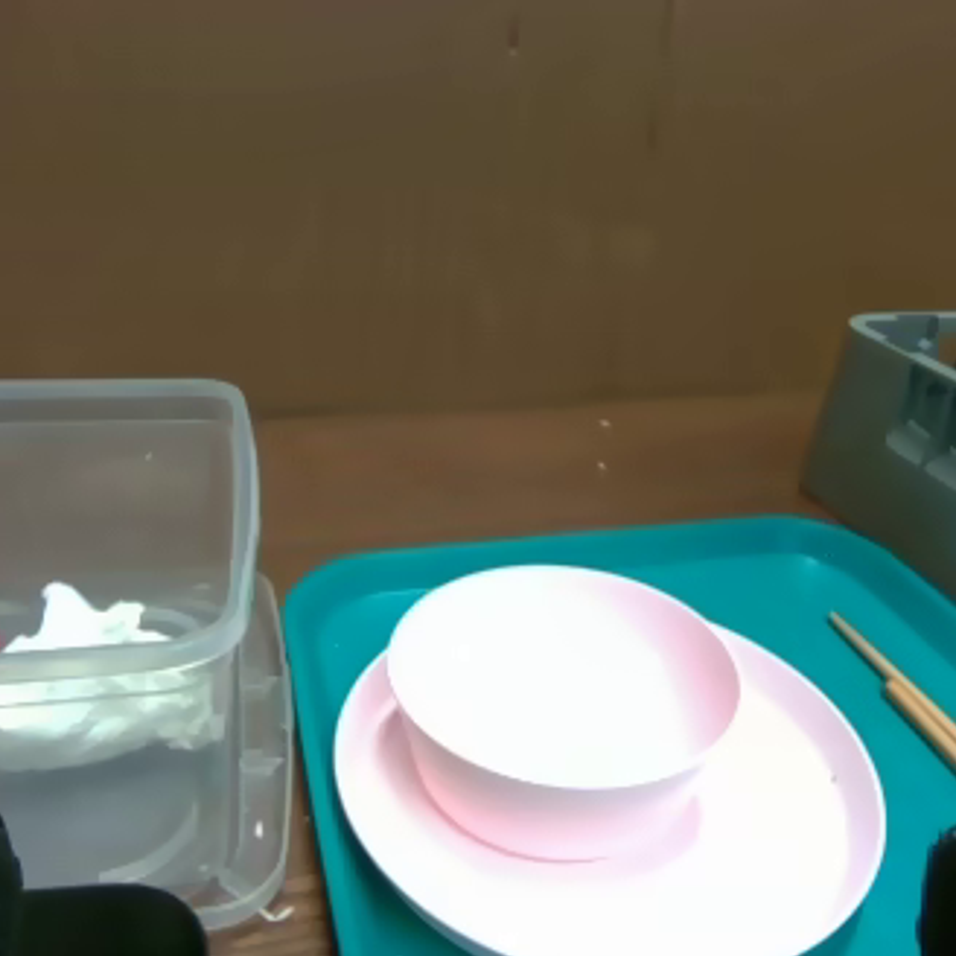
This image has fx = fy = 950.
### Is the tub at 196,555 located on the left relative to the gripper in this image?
Yes

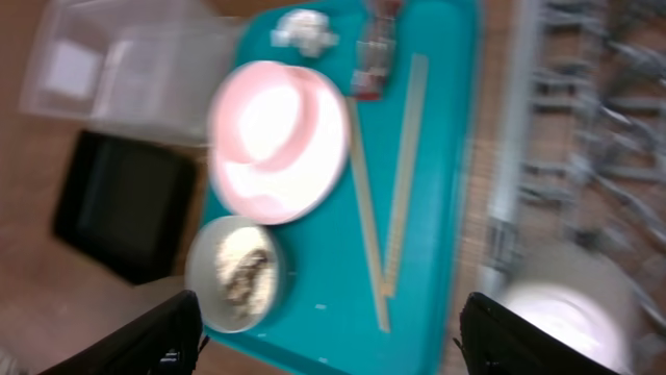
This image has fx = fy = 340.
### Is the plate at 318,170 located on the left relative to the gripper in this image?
Yes

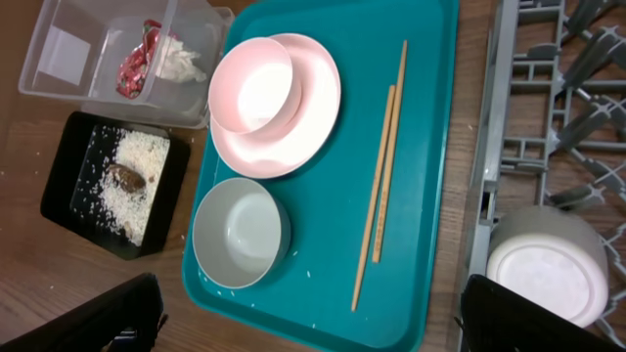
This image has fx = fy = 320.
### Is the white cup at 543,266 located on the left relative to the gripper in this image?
No

